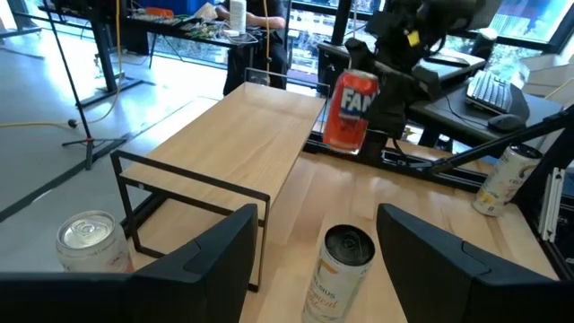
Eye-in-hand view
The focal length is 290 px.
how far the surface at column 433, row 178 from the red soda can at column 348, row 109
Use m. A rough figure will do. Return JSON.

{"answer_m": 0.4}

What distance is there between the surface at column 400, row 180 and the surface at column 142, row 184, in m? A rough figure will do. Return JSON.

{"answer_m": 0.6}

How far is the surface at column 70, row 132 beyond the red soda can at column 348, row 109 as seen from the camera, in m? A rough figure will do. Return JSON.

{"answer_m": 1.7}

Range to the surface at column 433, row 178, in m? A rough figure will do. Return JSON.

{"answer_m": 0.7}

What depth does the camera see the surface at column 48, row 96 at, in m? A rough figure will do. Return JSON.

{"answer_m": 2.6}

Are the camera and the surface at column 153, row 75 separated by more than 1.4 metres? Return JSON.

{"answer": true}

camera to the surface at column 400, row 180 distance pls
Use m. A rough figure will do. Return JSON.

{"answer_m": 0.7}

